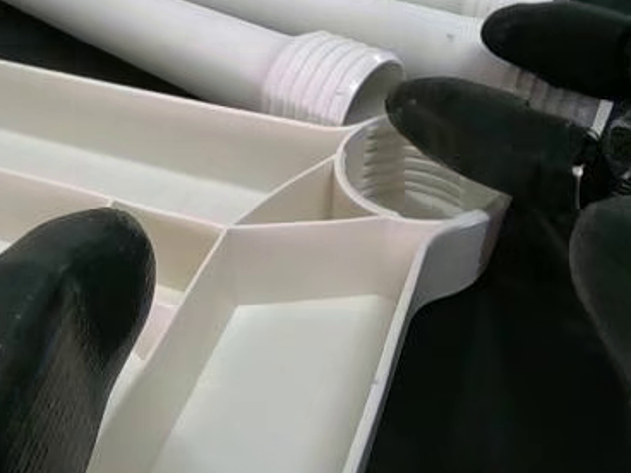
What's the 3D distance the spot at (36, 376) to the spot at (460, 163)? Roughly is fine.
Answer:
Roughly 6in
Camera distance of the spot at (79, 179)? Roughly is fine.
Answer:
Roughly 9in
Given the spot at (460, 163) and the spot at (69, 35), return the one closer to the camera.
Answer:
The spot at (460, 163)
